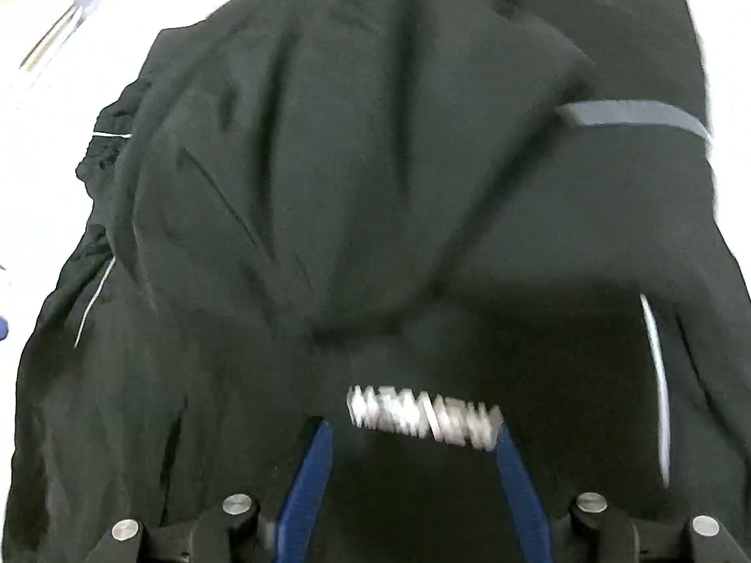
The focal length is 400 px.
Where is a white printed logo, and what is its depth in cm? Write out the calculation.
Pixel: (455, 421)
Opposite edges: (419, 437), (427, 393)
Apparent size = sqrt((427 - 419)^2 + (437 - 393)^2) = 45 px
True size: about 2.0 cm
Distance = focal length * true size / apparent size = 400 * 2.0 / 45 = 17.8 cm
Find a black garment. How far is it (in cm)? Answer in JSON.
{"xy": [429, 245], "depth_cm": 17.5}
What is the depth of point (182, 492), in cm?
20.0
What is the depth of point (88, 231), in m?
0.251
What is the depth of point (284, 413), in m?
0.198
